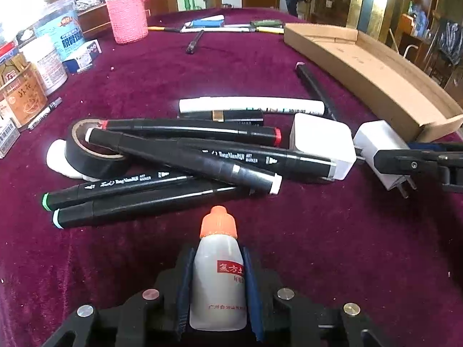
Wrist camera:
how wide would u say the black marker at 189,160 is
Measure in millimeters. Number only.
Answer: 14
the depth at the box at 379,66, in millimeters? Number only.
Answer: 283
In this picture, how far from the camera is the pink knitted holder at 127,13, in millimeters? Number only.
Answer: 314
